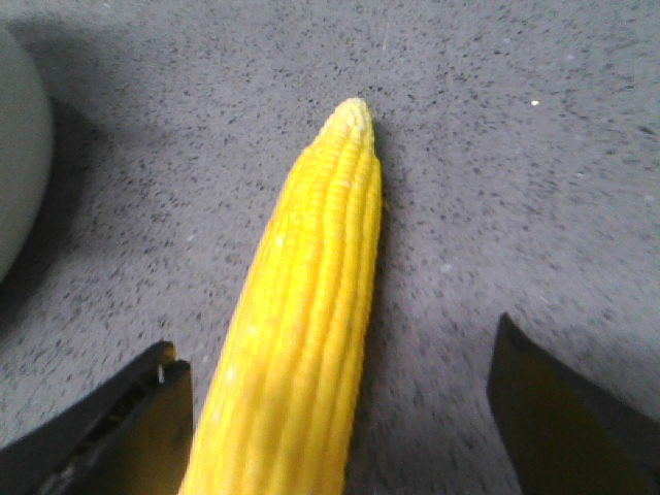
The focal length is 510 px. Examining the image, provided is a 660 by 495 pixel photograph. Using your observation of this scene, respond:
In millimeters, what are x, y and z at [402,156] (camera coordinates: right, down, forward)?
(37, -38, 245)

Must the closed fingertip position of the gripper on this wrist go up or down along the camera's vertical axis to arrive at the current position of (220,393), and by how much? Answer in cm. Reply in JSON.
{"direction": "down", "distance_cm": 1.9}

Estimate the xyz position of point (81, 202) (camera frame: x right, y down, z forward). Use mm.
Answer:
(-128, -17, 267)

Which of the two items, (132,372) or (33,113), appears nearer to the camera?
(132,372)

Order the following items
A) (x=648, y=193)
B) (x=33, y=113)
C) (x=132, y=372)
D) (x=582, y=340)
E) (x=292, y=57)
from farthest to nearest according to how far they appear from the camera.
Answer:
(x=292, y=57) → (x=33, y=113) → (x=648, y=193) → (x=582, y=340) → (x=132, y=372)

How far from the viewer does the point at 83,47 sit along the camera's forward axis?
1.066ft

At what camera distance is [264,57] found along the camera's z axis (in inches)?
11.52

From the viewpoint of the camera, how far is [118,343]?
0.745ft

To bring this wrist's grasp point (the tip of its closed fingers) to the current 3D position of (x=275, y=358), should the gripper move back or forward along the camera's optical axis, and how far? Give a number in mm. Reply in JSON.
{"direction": "forward", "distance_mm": 47}

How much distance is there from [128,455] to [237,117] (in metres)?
0.21

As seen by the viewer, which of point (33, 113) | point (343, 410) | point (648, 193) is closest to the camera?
point (343, 410)

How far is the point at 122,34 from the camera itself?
0.33m

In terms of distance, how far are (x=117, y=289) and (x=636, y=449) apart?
0.22 m

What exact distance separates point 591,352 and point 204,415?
0.14 m

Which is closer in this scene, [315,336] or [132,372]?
[132,372]

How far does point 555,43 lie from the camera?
25.9 cm

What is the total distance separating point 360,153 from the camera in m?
0.21

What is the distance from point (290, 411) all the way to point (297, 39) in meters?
0.22

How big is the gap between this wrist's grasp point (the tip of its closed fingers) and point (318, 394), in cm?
4.8

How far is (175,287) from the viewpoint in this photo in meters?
0.23

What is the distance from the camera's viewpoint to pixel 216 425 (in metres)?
0.16

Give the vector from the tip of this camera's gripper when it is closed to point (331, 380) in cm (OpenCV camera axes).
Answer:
(-0.1, 1.5, 4.7)

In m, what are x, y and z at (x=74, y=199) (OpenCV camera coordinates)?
(-0.133, -0.019, 0.269)

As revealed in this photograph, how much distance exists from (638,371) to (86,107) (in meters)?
0.30

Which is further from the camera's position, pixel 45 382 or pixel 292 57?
pixel 292 57

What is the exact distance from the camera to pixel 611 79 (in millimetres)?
243

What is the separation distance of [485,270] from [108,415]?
6.47 inches
